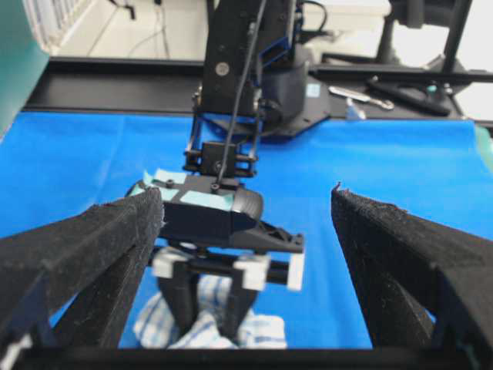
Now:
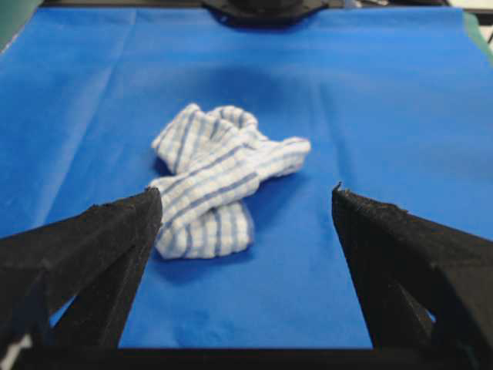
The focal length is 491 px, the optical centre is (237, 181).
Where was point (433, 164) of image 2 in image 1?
hidden
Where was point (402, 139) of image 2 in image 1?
hidden
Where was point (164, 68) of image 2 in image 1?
hidden
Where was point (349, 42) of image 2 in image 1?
[352, 162]
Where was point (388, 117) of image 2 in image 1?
hidden
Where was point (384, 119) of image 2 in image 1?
hidden
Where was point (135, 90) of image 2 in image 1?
hidden
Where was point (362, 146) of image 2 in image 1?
hidden
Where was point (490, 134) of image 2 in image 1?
out of view
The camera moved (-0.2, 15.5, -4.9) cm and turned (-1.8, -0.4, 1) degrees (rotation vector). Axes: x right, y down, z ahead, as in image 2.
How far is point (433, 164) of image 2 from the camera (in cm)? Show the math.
In image 1: hidden, so can't triangulate
Estimated depth: about 50.2 cm
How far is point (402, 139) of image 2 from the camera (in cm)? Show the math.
In image 1: hidden, so can't triangulate
Estimated depth: about 53.5 cm
